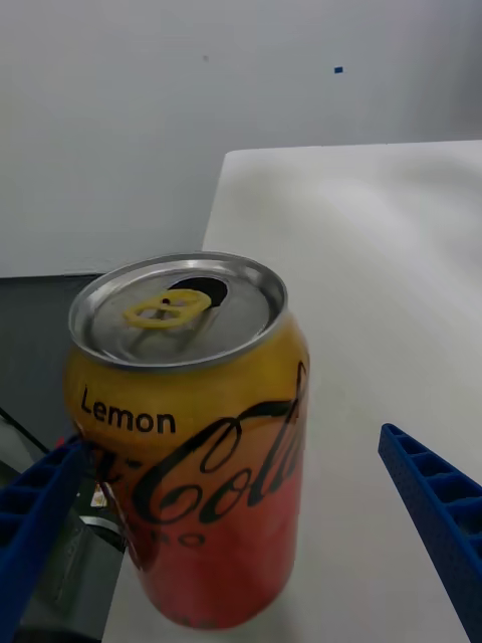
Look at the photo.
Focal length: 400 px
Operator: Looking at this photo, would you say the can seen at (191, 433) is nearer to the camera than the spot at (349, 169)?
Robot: Yes.
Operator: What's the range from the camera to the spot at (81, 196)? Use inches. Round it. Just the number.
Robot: 68
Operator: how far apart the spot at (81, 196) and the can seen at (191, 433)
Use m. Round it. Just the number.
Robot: 1.87
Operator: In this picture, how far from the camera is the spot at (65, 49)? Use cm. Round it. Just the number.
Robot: 134
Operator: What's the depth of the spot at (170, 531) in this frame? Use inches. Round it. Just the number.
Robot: 4
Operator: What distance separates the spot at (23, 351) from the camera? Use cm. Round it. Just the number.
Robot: 179
